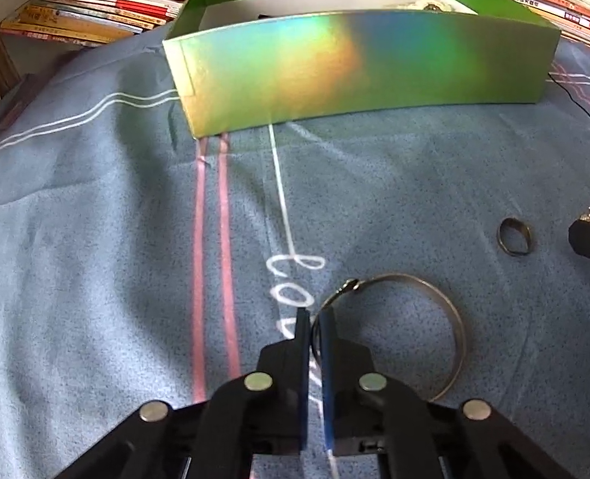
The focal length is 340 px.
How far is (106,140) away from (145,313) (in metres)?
0.15

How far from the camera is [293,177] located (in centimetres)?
18.0

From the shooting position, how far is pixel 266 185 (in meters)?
0.18

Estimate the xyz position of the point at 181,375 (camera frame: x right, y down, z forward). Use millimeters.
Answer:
(-46, 55, 123)

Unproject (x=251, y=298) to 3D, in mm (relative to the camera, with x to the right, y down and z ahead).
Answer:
(-19, 25, 141)

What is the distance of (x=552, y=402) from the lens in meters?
0.10

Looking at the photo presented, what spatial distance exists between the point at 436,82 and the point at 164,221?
0.622 ft

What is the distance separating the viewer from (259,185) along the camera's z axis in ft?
0.59

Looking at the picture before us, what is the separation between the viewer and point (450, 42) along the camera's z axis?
16.5 centimetres

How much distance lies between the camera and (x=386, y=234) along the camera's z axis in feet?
0.51

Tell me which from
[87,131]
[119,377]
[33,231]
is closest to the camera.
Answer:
[119,377]

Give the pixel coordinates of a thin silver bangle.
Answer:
[454,321]

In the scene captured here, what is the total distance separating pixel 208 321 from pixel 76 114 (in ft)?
0.87

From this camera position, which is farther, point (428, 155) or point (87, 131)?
point (87, 131)

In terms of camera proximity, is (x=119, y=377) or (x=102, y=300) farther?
(x=102, y=300)

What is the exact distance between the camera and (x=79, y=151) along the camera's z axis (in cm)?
22.1

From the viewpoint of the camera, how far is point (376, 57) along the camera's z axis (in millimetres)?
174

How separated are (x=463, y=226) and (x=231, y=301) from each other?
11.6 centimetres
